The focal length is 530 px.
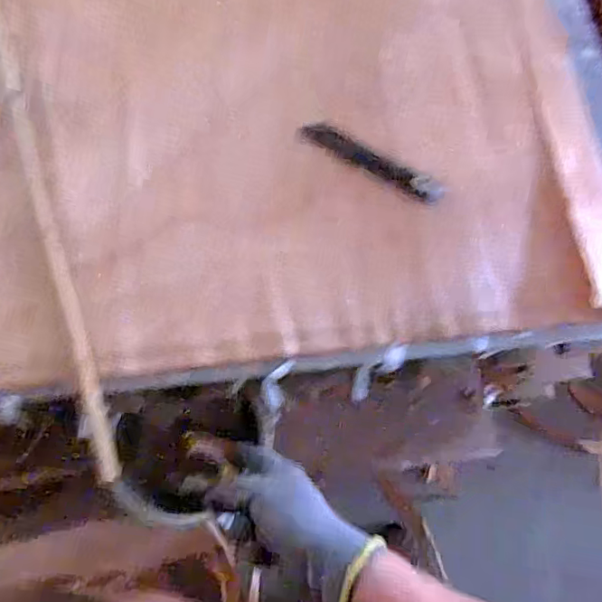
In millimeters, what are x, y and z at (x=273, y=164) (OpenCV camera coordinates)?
(-28, -141, 549)

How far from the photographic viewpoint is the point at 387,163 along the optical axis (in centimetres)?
54.1

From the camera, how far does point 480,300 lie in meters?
0.51

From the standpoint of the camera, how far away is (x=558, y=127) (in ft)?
1.90

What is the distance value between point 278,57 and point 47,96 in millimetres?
253

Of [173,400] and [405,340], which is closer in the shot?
[405,340]

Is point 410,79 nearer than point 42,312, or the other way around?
point 42,312

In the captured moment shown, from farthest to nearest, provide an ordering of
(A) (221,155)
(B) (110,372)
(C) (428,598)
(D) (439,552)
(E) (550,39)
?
1. (D) (439,552)
2. (E) (550,39)
3. (A) (221,155)
4. (B) (110,372)
5. (C) (428,598)

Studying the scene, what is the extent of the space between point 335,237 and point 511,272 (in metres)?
0.17

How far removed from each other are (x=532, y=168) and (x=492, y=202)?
64 millimetres

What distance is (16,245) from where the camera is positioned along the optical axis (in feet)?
1.71

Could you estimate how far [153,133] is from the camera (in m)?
0.56

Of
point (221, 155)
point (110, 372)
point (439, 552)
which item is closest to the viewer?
point (110, 372)

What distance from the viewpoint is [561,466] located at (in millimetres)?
1240

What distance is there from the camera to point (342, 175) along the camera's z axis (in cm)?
54.1

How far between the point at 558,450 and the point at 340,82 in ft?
3.43

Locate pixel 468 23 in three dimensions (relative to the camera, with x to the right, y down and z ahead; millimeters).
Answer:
(194, -321, 613)

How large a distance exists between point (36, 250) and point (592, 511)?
1287 millimetres

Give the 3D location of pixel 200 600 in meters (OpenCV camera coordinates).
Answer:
(-0.201, 0.597, 1.058)

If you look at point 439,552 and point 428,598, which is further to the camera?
point 439,552

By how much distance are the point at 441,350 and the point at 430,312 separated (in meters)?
0.04

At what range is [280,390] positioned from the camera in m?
0.62

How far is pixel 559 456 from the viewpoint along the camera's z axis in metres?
1.24
